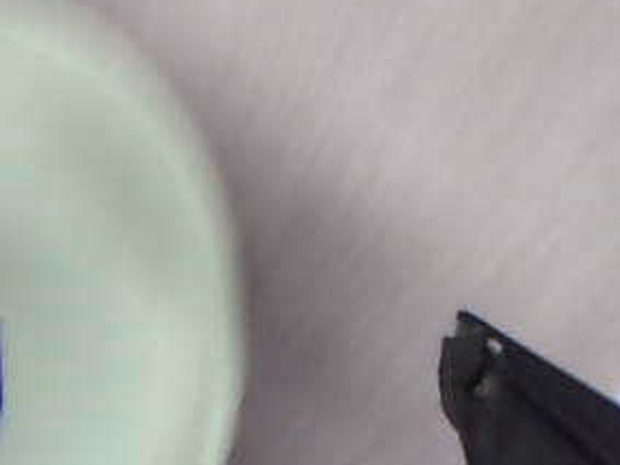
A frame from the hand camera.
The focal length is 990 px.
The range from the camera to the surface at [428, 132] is 283 millimetres.
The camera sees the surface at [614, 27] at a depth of 286 millimetres.
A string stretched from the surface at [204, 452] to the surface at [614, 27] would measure 163 millimetres.
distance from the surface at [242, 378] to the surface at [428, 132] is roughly 86 millimetres
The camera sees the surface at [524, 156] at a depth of 280 millimetres.
